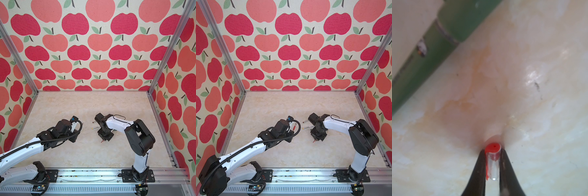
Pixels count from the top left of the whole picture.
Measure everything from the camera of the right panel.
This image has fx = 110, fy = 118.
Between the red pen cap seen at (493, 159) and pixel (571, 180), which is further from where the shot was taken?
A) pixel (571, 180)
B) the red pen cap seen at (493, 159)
A) pixel (571, 180)
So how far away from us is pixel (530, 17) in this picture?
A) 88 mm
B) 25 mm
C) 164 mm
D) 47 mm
D) 47 mm
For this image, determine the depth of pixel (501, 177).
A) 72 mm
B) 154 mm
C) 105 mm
A) 72 mm
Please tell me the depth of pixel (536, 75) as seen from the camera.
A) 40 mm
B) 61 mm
B) 61 mm
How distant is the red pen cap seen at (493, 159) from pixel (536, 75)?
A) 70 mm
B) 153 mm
A) 70 mm
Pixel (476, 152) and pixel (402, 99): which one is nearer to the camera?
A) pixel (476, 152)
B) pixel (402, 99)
B) pixel (402, 99)
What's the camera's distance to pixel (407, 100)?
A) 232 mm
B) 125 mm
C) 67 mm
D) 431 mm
C) 67 mm
